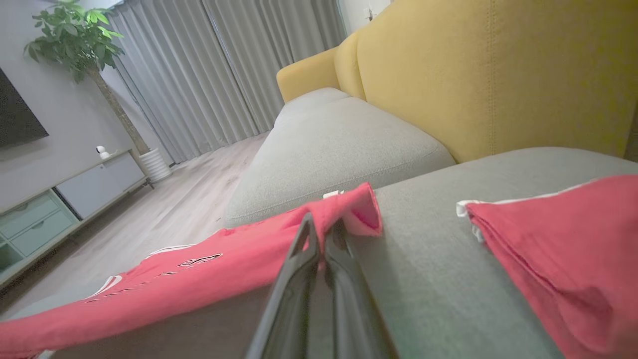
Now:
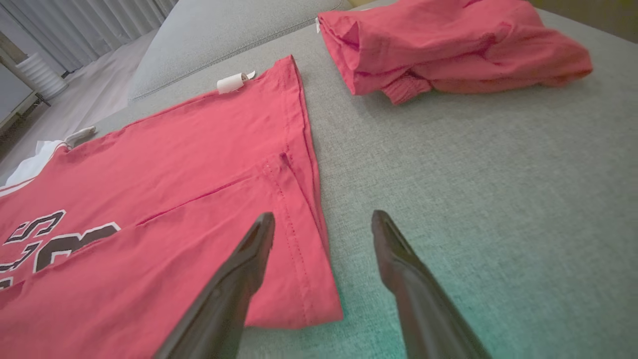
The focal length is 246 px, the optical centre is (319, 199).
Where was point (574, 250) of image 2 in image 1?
out of view
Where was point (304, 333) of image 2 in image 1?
out of view
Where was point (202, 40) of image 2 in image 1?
[301, 173]
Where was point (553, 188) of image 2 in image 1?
out of view
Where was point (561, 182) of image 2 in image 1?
out of view
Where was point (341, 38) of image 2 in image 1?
[545, 278]
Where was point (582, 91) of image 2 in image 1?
out of view
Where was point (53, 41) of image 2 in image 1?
[171, 140]
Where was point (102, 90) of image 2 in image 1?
[197, 183]
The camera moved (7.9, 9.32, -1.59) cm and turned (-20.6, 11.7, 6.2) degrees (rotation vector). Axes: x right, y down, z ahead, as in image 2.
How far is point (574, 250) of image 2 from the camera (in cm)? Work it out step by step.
In image 1: out of view, so can't triangulate
Estimated depth ≈ 10.3 cm
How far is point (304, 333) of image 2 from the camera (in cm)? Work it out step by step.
In image 1: out of view, so can't triangulate
Estimated depth ≈ 11.6 cm
